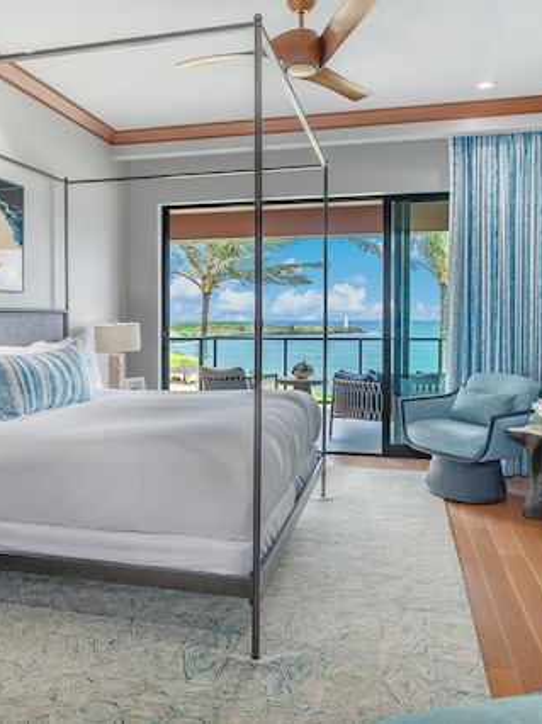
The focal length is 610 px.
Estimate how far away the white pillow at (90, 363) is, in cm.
437.5
